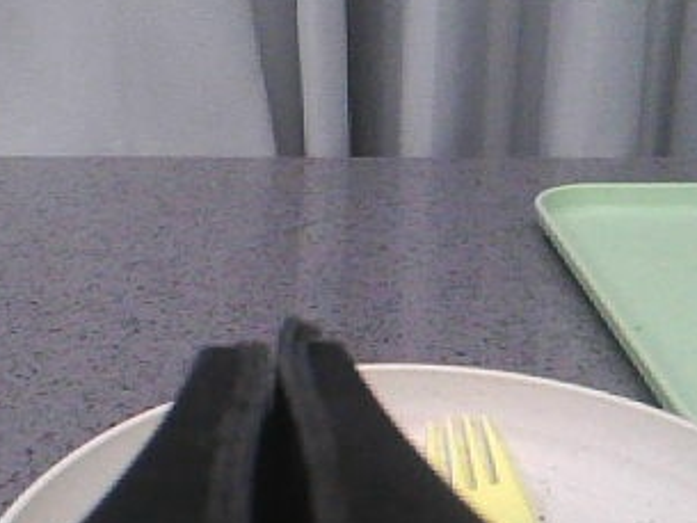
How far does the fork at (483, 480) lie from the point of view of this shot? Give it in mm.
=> 321
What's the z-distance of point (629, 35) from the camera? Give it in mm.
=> 663
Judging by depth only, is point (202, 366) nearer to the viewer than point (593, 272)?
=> Yes
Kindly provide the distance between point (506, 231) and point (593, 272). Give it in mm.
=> 66
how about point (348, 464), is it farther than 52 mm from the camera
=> Yes
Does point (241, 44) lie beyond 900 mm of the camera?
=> No
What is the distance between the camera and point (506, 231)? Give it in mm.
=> 545
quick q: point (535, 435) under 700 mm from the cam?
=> Yes
